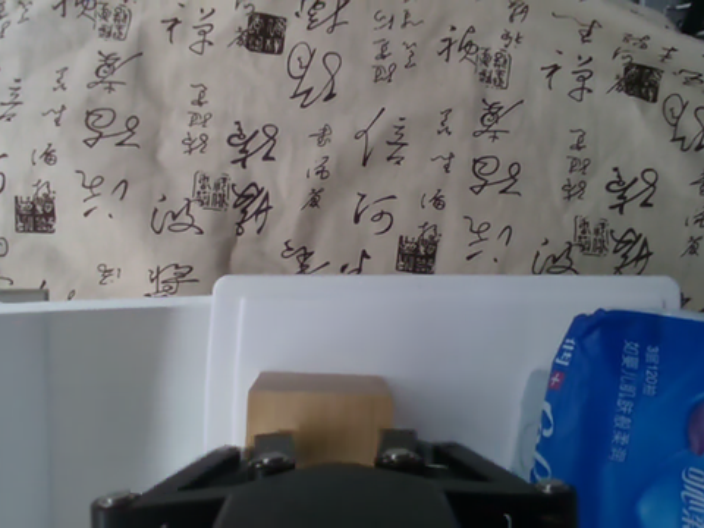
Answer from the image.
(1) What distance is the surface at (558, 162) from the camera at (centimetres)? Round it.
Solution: 54
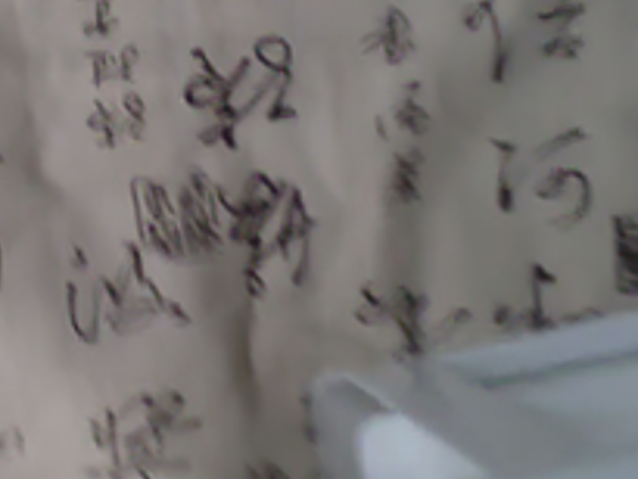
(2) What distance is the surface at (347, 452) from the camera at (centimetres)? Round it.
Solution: 45
